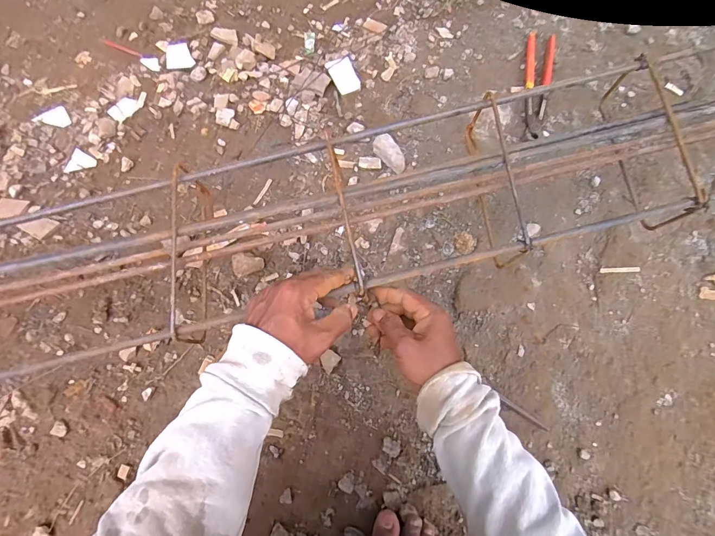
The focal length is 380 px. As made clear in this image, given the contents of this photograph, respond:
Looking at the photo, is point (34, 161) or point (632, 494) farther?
point (34, 161)

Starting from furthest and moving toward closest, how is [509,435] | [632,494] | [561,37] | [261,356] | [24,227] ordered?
1. [561,37]
2. [24,227]
3. [632,494]
4. [509,435]
5. [261,356]

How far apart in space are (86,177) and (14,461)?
1.411 ft

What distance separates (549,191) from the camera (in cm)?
61.8

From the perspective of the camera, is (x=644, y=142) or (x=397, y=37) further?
(x=397, y=37)

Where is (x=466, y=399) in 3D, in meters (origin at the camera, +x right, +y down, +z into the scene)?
(0.102, 0.123, 0.356)

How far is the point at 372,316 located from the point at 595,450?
1.220ft

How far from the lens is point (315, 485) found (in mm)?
522

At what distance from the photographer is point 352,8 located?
0.732 m

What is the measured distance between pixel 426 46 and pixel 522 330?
1.753ft

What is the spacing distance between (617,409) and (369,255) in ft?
1.349

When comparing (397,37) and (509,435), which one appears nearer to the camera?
(509,435)

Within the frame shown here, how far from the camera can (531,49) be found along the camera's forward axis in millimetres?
674

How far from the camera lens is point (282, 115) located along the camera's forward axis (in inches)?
26.07

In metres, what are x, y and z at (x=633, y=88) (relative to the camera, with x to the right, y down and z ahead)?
(0.476, -0.309, 0.659)

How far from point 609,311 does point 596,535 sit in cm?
29.7

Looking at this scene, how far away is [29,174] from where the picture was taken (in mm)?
637

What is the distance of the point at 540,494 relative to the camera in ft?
1.075

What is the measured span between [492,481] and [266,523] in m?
0.335

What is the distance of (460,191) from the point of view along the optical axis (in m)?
0.429

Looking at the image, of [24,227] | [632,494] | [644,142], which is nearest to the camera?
[644,142]

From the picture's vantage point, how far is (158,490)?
10.72 inches

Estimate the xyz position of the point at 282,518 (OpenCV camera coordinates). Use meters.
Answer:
(-0.100, 0.334, 0.509)
